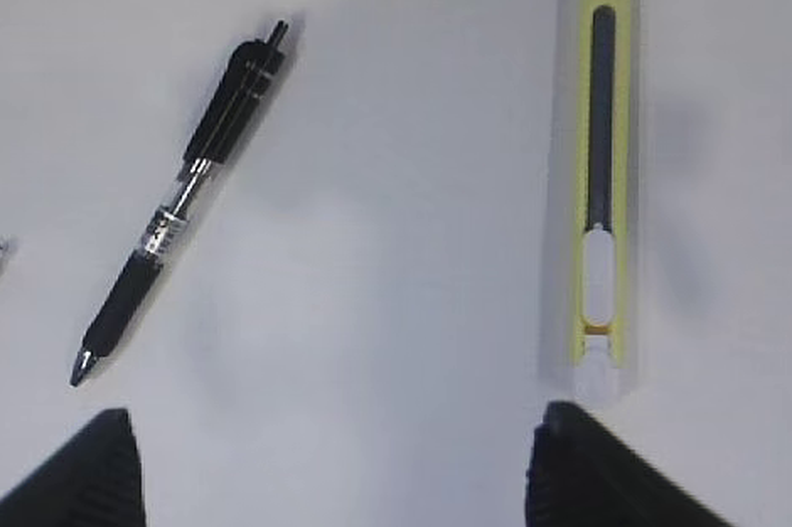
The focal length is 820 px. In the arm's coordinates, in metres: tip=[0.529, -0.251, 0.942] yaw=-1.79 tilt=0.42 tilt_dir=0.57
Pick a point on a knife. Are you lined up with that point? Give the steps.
Knife: at (602, 187)
Where the gripper would land: (460, 275)
Gap right in the image ≈ 0.042 m
Gap up in the image ≈ 0.029 m
Image right, in the arm's axes = (cos(yaw), sin(yaw)) = (cos(-1.79), sin(-1.79)) = (-0.217, -0.976)
Image up, in the arm's axes = (-sin(yaw), cos(yaw)) = (0.976, -0.217)
Move = gap right × image right + gap up × image up = 0.042 × (-0.217, -0.976) + 0.029 × (0.976, -0.217) = (0.019, -0.047) m
New position = tip + move = (0.529, -0.251) + (0.019, -0.047) = (0.548, -0.298) m
Length of the move = √(0.019² + (-0.047)²) = 0.051 m
Lined up (within 0.02 m)? 0.051 ≥ 0.02, so no
